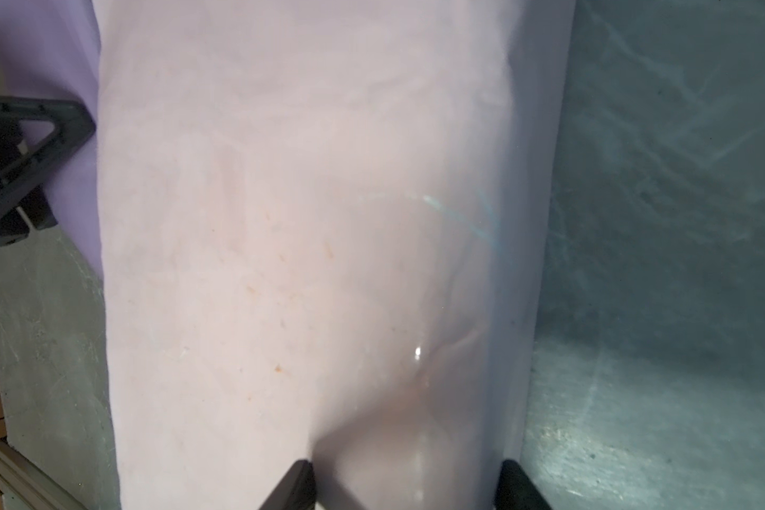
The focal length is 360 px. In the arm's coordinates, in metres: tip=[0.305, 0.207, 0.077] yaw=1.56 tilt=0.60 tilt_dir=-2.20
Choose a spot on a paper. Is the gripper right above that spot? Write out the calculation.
Paper: pixel (330, 111)
Where the gripper would land: (402, 477)
Error right in the picture ≈ -0.003 m
Error up in the picture ≈ 0.082 m
Picture right, in the arm's axes = (cos(yaw), sin(yaw)) = (cos(1.56), sin(1.56)) = (0.011, 1.000)
Picture up, in the arm's axes = (-sin(yaw), cos(yaw)) = (-1.000, 0.011)
Move = error right × picture right + error up × picture up = -0.003 × (0.011, 1.000) + 0.082 × (-1.000, 0.011) = (-0.082, -0.002) m
Goal = tip + move = (0.305, 0.207) + (-0.082, -0.002) = (0.223, 0.205) m
Length of the move = √((-0.082)² + (-0.002)²) = 0.082 m
Lined up (within 0.02 m)? 0.082 ≥ 0.02, so no
